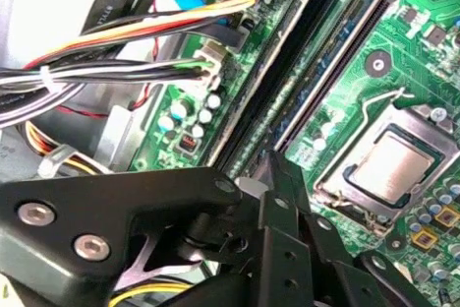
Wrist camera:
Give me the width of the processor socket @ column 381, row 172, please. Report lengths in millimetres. The physical width of the processor socket @ column 381, row 172 comes out to 65 millimetres.
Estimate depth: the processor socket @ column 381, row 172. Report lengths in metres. The processor socket @ column 381, row 172 lies at roughly 0.199 metres from the camera.
